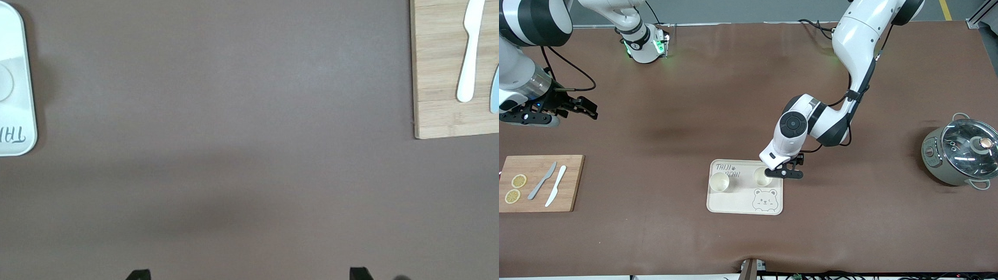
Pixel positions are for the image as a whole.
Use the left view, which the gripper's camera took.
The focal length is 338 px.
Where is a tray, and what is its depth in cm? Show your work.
Position in the image: (18, 115)
Endpoints: (15, 9), (15, 156)
Span in the image = 156 - 9 = 147 px
Real span ≈ 21.1 cm
Distance from the camera = focal length · real span / span in the image = 338 · 21.1 / 147 = 48.5 cm
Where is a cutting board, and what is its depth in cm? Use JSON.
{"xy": [436, 71], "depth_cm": 47.9}
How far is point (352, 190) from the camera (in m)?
0.516
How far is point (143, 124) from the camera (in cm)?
50.1
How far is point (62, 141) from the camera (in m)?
0.504
